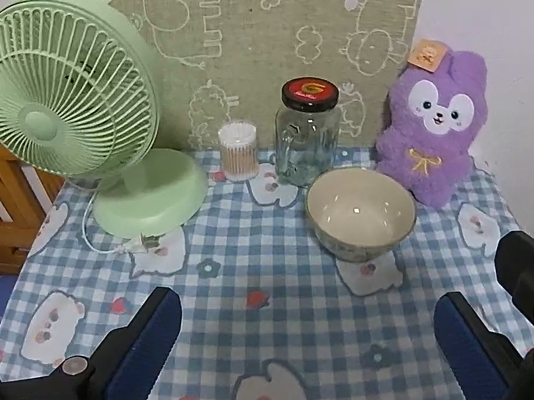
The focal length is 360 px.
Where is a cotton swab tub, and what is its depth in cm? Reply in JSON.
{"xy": [237, 149], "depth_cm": 47.9}
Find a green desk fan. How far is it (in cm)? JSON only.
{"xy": [64, 99], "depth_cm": 24.4}
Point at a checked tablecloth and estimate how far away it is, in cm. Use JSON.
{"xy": [301, 312], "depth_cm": 37.8}
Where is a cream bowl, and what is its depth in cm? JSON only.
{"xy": [361, 214], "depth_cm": 44.3}
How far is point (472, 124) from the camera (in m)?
0.444
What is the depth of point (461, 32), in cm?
45.1
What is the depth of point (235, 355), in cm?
33.6
